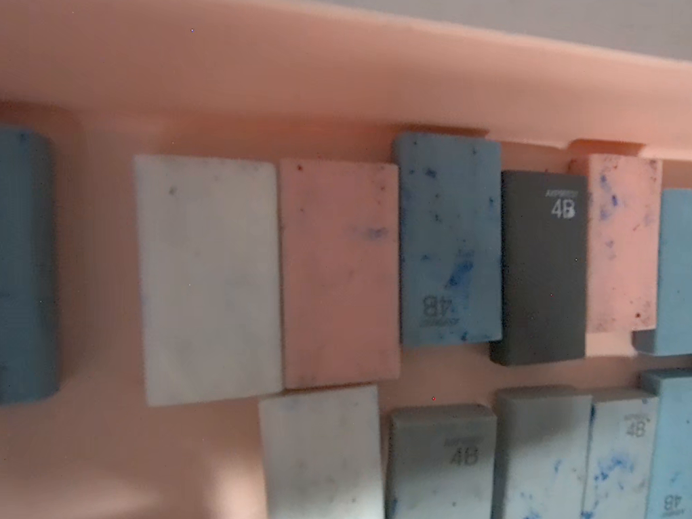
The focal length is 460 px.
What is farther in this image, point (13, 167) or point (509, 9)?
point (509, 9)

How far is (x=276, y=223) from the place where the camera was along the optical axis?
3.98 inches

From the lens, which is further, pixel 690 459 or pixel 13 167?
pixel 690 459

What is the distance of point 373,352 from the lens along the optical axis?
105 millimetres

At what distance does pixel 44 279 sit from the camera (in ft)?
0.31

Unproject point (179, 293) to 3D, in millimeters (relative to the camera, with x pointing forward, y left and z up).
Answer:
(98, 31, -7)

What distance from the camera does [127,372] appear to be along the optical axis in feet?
0.35

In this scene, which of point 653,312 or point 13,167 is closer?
point 13,167

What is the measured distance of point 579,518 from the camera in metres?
0.12

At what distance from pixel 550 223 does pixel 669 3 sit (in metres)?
0.08

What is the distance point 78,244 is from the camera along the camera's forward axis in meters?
0.10

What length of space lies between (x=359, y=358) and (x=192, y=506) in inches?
1.91

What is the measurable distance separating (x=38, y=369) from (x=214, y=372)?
0.094 feet

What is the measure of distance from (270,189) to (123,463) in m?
0.06

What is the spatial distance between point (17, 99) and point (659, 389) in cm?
16.6

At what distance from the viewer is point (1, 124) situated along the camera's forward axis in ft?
0.33

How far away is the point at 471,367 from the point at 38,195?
98 millimetres

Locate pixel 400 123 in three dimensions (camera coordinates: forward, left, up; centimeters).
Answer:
(10.9, -1.4, 3.0)

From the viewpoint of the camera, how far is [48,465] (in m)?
0.10

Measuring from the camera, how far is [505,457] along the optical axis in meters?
0.11

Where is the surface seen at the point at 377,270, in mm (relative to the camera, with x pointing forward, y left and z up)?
(104, -8, -2)
